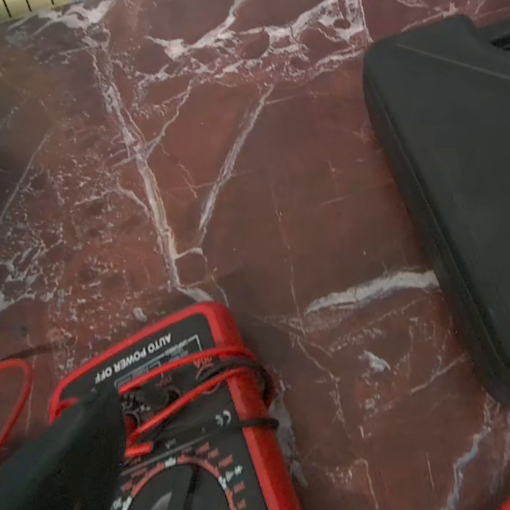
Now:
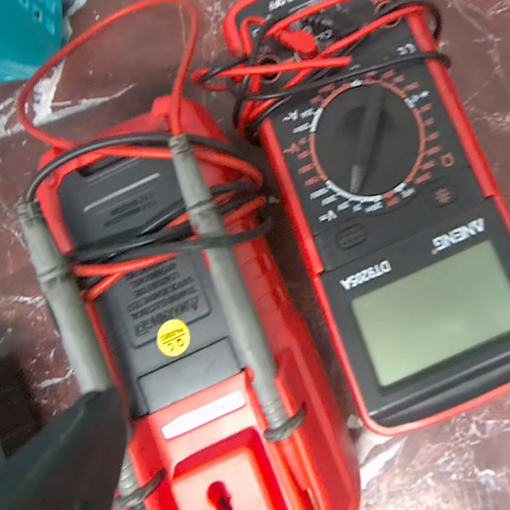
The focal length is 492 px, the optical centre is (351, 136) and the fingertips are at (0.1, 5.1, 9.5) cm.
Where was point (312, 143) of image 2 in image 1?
out of view
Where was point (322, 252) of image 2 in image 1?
out of view
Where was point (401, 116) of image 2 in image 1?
[212, 501]
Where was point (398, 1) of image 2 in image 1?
[220, 364]
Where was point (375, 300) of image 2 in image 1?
out of view
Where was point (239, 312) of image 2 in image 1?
out of view
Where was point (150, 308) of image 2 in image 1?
out of view
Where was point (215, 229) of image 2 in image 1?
out of view
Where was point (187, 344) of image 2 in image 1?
out of view
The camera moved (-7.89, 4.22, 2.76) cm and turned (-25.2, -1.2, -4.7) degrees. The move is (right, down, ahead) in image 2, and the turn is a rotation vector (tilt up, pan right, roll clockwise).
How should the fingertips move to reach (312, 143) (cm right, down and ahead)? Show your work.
Same point in image 1: out of view, so can't triangulate
Depth by eye ~ 21.0 cm
Right of the camera = (x - centre x) * depth / focal length = (312 - 351) * 21.0 / 492 = -1.7 cm
Down from the camera = (y - centre y) * depth / focal length = (143 - 136) * 21.0 / 492 = 0.3 cm
From the fingertips = (right, down, depth) - fingertips = (-1.7, 0.3, 21.0) - (0.1, 5.1, 9.5) = (-1.8, -4.8, 11.5) cm
Would closing now pinch that exact spot? no
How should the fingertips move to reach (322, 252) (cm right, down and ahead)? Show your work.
Same point in image 1: out of view, so can't triangulate
Depth by eye ~ 20.3 cm
Right of the camera ~ -1.2 cm
Down from the camera ~ 4.5 cm
From the fingertips = (right, down, depth) - fingertips = (-1.2, 4.5, 20.3) - (0.1, 5.1, 9.5) = (-1.3, -0.6, 10.8) cm
Would closing now pinch that exact spot? no
